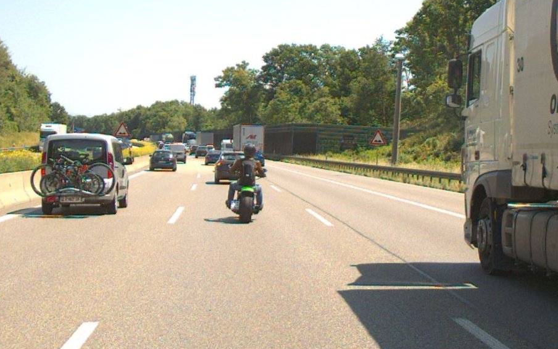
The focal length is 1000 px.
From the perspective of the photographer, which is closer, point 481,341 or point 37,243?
point 481,341

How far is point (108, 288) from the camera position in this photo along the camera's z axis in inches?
432

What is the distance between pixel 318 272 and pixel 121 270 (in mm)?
2518

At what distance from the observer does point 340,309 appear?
9.81 metres

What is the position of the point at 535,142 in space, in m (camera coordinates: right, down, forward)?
(2.76, -0.32, 10.78)

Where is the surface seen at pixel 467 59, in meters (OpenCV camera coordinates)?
(2.54, -1.48, 13.46)

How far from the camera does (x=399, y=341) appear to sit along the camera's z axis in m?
8.13

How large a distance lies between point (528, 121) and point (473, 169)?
2.30m

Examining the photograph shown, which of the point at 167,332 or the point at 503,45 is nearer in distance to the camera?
the point at 167,332

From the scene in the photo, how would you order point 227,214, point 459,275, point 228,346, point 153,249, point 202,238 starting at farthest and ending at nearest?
point 227,214 > point 202,238 > point 153,249 > point 459,275 > point 228,346

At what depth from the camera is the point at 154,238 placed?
1728 centimetres

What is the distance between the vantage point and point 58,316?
9.12 m

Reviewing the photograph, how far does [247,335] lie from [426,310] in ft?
7.49

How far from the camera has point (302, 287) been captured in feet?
37.5

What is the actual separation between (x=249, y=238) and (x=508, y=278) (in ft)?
20.3

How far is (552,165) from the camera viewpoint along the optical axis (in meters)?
10.4

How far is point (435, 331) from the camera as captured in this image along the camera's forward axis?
8.67 meters

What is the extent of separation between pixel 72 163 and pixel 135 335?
1434 centimetres

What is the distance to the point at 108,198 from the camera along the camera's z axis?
22.4 metres

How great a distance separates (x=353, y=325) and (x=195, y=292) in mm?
2480

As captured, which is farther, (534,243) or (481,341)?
(534,243)

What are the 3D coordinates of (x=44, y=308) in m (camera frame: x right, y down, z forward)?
(-2.26, 1.23, 9.59)

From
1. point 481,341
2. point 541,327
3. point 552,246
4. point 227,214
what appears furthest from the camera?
point 227,214
